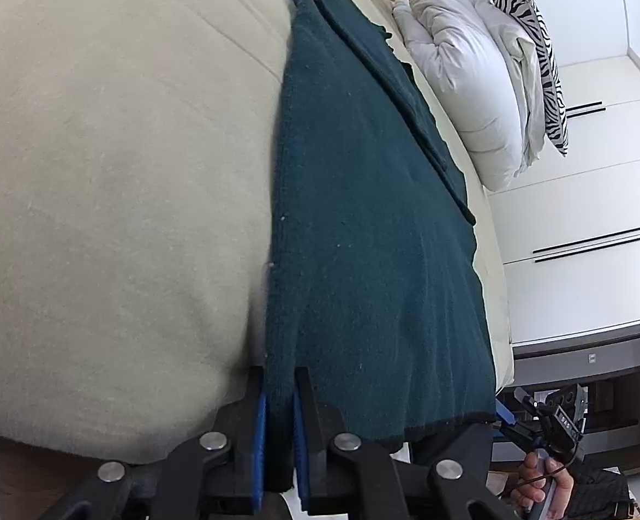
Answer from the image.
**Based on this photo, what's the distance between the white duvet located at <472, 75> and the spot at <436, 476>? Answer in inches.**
34.0

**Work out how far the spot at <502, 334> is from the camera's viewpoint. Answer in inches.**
32.9

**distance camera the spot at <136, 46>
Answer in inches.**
3.4

